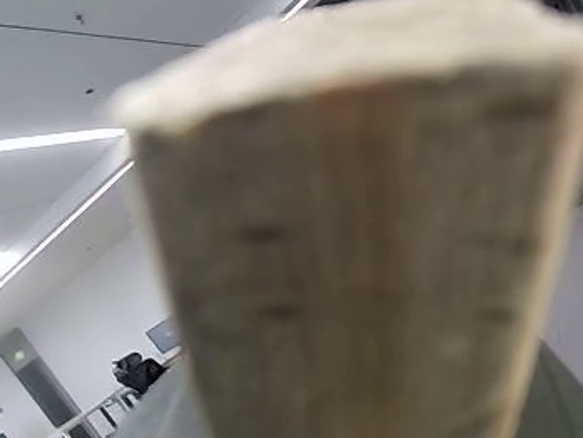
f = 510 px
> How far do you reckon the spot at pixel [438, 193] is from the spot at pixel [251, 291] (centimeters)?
~2.2 cm.
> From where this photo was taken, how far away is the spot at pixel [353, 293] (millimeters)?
~51 mm.
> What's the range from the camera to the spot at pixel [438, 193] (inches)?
~1.9 in.
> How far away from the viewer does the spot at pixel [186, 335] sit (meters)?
~0.058 m.
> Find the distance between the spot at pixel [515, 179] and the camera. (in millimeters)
~47 mm.
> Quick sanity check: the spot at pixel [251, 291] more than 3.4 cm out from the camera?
Yep.
